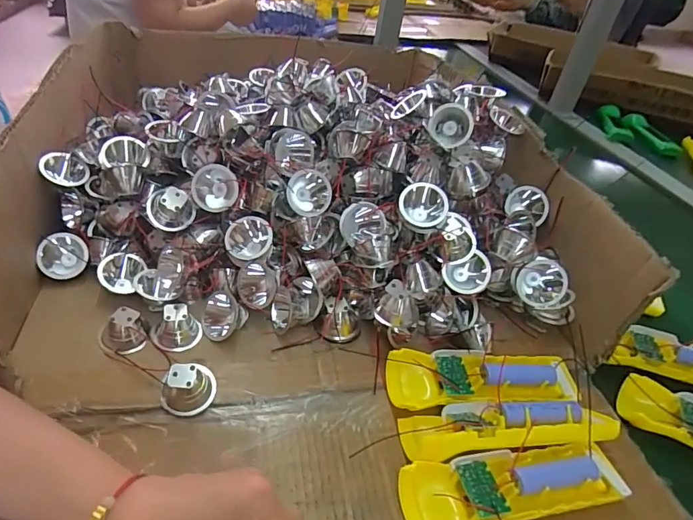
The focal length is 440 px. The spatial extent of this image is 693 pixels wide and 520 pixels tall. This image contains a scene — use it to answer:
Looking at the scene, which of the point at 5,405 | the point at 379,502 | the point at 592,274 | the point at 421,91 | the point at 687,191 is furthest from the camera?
the point at 687,191

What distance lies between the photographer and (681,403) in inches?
15.13

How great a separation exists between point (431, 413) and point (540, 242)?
21.1 cm

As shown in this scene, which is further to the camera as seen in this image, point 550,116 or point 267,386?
point 550,116

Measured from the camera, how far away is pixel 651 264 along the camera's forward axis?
0.358 metres

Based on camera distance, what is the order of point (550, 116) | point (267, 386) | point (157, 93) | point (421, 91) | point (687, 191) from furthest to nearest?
point (550, 116), point (687, 191), point (157, 93), point (421, 91), point (267, 386)

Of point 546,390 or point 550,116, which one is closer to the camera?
point 546,390

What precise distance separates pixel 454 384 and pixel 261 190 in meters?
0.232

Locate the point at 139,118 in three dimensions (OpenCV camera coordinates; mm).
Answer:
(-206, -139, 422)

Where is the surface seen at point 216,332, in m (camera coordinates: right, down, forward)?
(-0.115, 0.064, 0.378)

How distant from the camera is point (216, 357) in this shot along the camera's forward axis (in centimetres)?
37.0

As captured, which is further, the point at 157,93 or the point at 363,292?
the point at 157,93

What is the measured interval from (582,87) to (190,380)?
0.865 meters

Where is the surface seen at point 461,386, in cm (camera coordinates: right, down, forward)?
(8.9, 10.1, 36.0)

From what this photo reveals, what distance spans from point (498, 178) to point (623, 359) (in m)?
0.204

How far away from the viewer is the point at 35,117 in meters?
0.375

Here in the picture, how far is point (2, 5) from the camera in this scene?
5.813ft

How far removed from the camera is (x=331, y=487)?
0.314m

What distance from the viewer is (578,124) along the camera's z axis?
856 mm

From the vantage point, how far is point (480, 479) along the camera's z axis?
30.7cm

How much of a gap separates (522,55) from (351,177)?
821mm

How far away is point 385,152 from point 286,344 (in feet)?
0.667

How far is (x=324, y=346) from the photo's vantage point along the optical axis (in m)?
0.401
